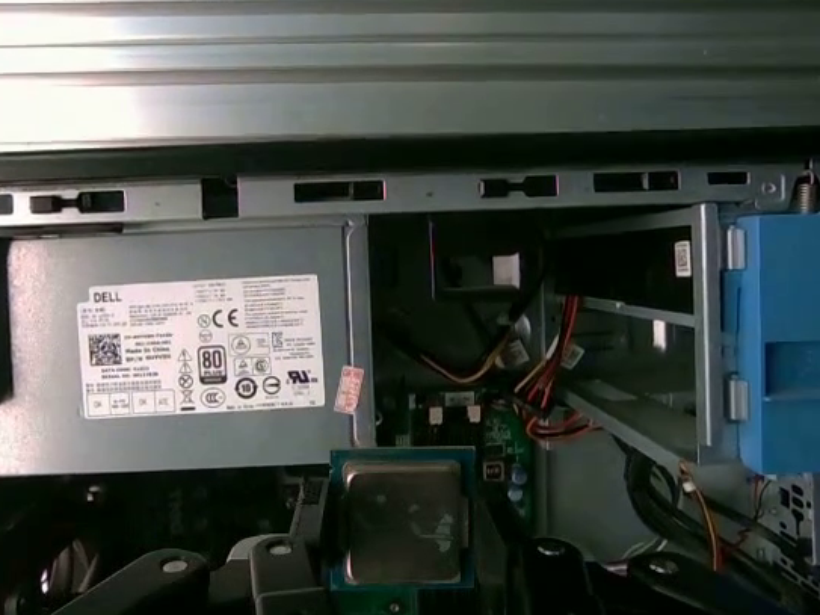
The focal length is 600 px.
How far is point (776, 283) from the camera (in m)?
0.182
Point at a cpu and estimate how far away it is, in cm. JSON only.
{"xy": [403, 519], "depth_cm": 15.0}
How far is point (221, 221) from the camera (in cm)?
18.4
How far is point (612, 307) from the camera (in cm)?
26.7
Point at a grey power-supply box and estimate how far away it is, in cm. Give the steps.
Location: (171, 345)
Edges: (11, 353), (369, 338)
Size in the image = √((369 - 11)² + (353 - 338)²) = 358 px
Actual size ≈ 11.4 cm
Distance = focal length · actual size / size in the image = 600 · 11.4 / 358 = 19.1 cm
